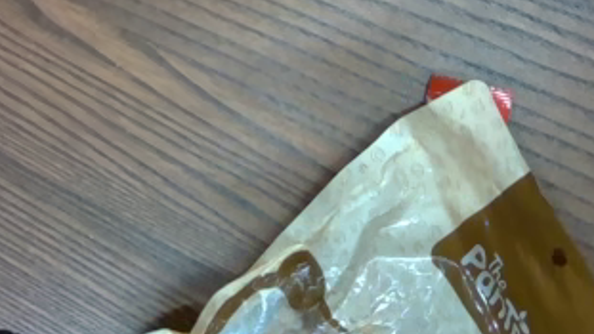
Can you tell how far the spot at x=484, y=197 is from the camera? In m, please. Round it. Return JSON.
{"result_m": 0.23}

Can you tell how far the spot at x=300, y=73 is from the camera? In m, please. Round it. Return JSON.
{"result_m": 0.26}

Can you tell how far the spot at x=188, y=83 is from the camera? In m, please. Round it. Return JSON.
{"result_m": 0.27}

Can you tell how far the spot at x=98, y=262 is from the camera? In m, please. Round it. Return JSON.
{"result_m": 0.28}

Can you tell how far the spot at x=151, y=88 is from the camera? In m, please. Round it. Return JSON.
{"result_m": 0.27}

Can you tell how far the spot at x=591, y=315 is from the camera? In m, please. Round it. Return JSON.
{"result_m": 0.24}

